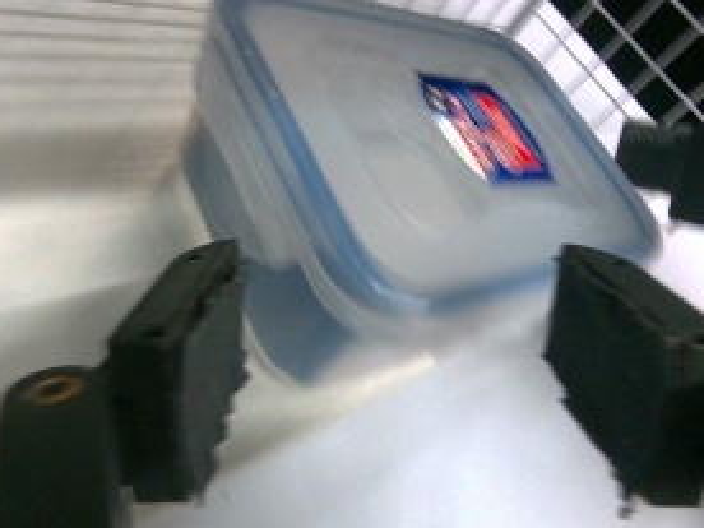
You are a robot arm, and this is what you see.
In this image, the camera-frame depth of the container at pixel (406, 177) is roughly 11.7 cm.
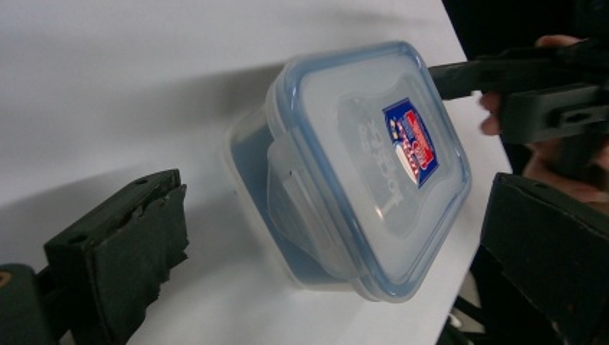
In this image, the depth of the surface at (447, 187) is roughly 15.3 cm.
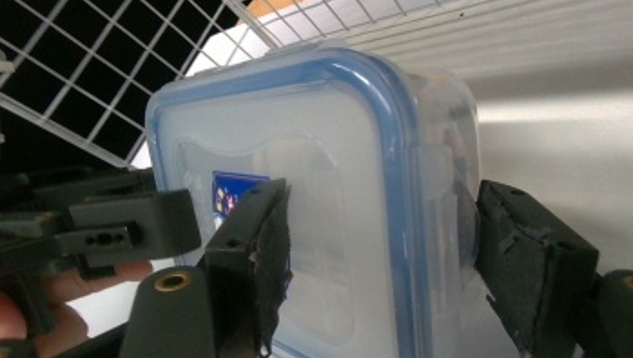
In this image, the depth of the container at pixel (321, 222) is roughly 8.7 cm.
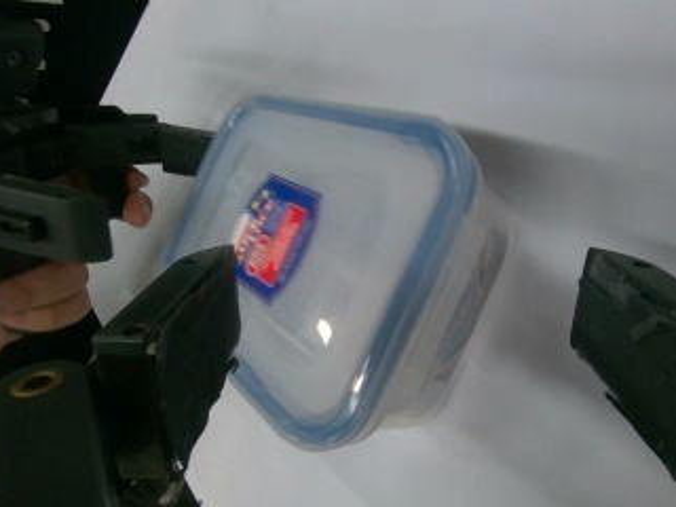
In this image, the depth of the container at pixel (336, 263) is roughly 12.3 cm.
